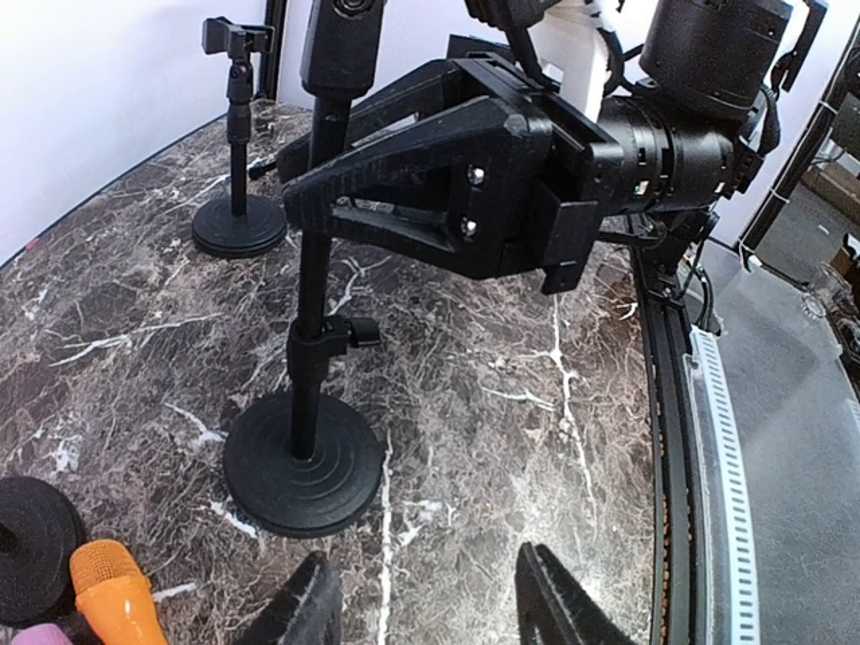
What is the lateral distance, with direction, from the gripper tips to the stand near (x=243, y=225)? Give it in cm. left by 19.3
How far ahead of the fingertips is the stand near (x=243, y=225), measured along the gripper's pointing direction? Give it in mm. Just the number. 403
